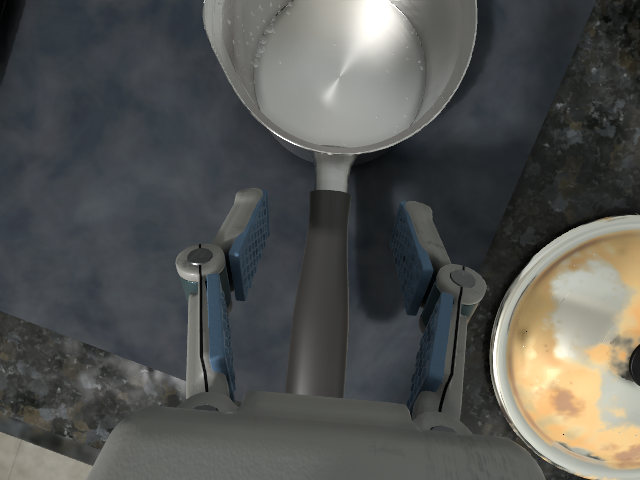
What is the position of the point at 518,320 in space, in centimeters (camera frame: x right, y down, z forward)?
(15.4, 6.2, 24.5)

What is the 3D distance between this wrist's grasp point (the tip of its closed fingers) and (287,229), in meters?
0.11

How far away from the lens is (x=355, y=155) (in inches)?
7.39

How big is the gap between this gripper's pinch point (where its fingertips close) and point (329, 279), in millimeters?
40

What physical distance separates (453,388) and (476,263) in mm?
190

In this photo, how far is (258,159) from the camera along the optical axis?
0.794 ft

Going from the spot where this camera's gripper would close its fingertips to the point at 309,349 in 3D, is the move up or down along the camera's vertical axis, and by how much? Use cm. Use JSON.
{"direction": "down", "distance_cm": 5.9}

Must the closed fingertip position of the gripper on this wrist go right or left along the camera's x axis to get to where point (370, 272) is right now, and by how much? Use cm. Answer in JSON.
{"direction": "right", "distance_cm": 3.5}

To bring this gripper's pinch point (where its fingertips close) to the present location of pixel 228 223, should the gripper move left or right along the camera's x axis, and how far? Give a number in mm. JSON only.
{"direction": "left", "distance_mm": 39}

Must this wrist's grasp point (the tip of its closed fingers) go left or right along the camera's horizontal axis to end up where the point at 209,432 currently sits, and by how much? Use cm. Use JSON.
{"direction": "left", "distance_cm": 2.2}

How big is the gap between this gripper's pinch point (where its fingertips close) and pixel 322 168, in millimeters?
62

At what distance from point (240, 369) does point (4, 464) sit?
1.64m

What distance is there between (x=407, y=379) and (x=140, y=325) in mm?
219

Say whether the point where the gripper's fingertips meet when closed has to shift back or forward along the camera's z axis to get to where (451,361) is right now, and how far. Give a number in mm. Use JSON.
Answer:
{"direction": "back", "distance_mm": 58}

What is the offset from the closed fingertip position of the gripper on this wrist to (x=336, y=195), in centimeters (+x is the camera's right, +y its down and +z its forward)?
(0.5, -2.2, 4.1)

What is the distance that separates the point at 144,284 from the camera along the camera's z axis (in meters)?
0.25

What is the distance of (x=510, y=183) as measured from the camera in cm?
24.1

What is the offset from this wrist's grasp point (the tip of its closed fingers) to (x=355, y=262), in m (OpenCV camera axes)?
(0.023, 0.021, 0.111)

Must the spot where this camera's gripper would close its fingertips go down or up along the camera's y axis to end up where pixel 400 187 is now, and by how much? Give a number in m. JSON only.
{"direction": "up", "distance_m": 0.037}

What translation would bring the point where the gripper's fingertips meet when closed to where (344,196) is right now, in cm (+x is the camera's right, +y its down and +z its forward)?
(0.9, -2.2, 4.2)
